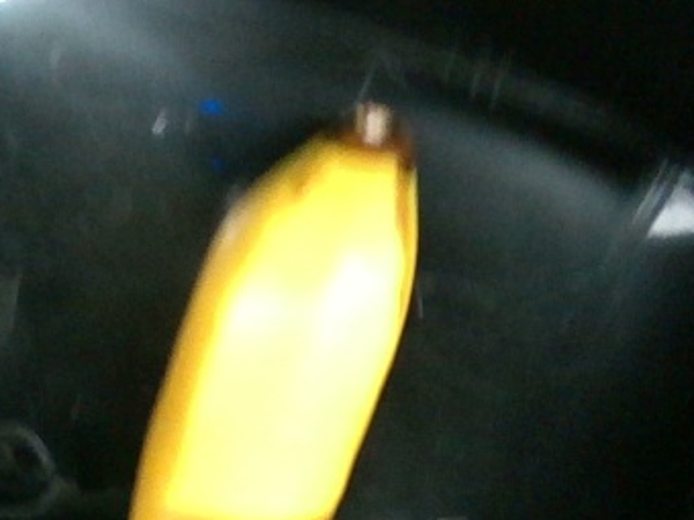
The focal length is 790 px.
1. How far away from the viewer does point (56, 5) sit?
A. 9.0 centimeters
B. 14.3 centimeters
B.
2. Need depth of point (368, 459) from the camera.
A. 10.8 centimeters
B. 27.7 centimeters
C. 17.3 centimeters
C.
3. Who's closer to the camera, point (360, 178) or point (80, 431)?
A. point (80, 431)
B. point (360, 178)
B.
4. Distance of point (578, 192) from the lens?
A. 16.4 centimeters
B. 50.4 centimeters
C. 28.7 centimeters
A.
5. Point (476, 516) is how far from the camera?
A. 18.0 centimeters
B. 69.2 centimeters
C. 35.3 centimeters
A.
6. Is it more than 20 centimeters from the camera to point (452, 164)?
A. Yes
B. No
B.
